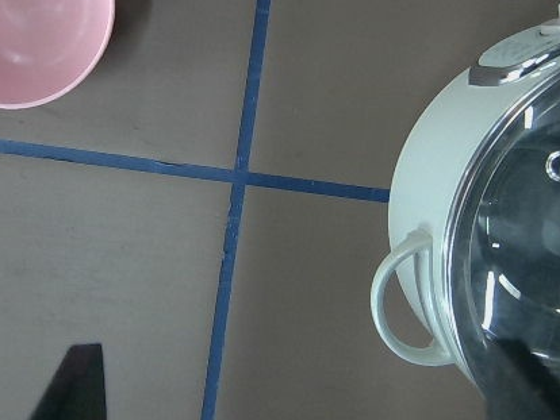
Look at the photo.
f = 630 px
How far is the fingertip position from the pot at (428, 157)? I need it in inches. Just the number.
9.6
